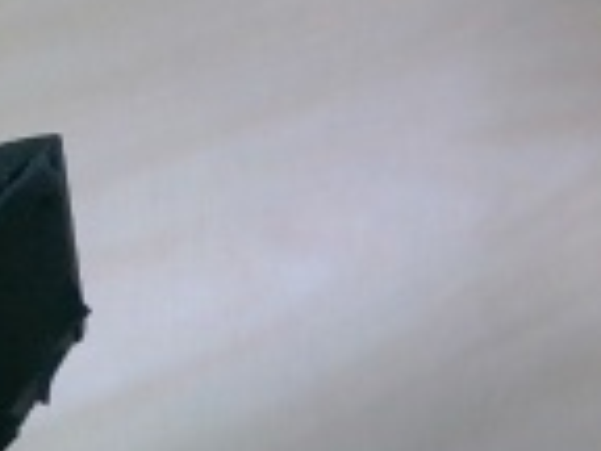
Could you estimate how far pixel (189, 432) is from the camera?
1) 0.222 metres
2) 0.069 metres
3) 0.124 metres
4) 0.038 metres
1)
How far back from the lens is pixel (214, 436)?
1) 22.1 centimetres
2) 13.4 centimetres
1)
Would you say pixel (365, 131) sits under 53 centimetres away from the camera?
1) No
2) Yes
2)
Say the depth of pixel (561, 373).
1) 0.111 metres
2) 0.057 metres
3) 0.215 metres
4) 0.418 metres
3)
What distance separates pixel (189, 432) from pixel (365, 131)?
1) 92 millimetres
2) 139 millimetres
1)
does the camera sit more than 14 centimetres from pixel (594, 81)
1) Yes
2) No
1)
